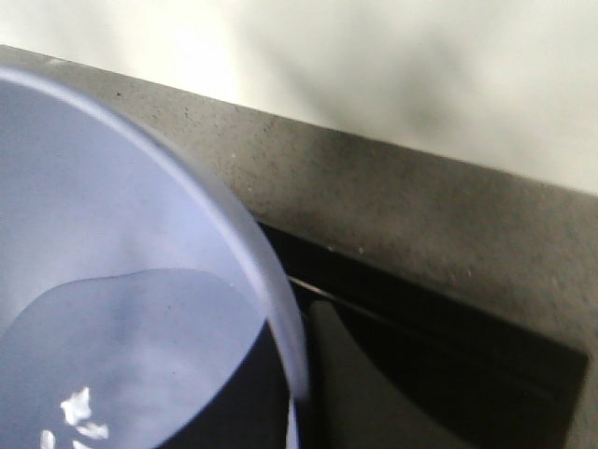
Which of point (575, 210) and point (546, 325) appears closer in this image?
point (546, 325)

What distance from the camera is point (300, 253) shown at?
36.2 centimetres

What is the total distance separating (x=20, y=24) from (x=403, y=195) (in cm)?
39.4

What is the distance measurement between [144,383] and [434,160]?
0.289 metres

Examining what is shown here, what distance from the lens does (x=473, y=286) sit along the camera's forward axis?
0.317 metres

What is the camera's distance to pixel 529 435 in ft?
0.874

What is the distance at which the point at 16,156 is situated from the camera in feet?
0.427

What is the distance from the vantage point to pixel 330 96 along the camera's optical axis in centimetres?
36.0

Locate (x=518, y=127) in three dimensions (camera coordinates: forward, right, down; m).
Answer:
(0.304, 0.142, -0.057)

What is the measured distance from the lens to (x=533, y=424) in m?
0.268

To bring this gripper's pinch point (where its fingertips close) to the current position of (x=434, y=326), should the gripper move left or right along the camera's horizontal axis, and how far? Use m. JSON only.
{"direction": "right", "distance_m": 0.087}

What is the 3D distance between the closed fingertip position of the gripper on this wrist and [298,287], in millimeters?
233

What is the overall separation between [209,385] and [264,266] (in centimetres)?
6.2

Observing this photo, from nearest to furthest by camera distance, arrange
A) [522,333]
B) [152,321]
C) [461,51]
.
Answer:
1. [152,321]
2. [461,51]
3. [522,333]

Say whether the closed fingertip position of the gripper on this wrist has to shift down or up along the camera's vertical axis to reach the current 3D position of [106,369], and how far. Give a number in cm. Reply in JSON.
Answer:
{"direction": "down", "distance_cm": 1.9}

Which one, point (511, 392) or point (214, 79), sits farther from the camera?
point (214, 79)

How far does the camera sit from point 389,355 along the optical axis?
30.7 cm

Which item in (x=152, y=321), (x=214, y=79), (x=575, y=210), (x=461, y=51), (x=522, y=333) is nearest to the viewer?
(x=152, y=321)

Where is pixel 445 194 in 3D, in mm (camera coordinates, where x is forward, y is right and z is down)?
(354, 110, -16)

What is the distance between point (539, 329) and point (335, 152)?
20.6 centimetres

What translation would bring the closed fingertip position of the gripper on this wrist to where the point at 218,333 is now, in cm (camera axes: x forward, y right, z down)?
(2.6, -2.7, 0.5)

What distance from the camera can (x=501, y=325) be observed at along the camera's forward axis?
29.6 cm

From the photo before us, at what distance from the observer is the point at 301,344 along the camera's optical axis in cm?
9.4

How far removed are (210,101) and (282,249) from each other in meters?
0.192

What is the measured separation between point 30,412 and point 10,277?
0.143ft

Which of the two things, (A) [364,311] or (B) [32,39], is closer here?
(A) [364,311]

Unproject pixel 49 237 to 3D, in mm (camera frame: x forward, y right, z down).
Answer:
(149, -82, 7)
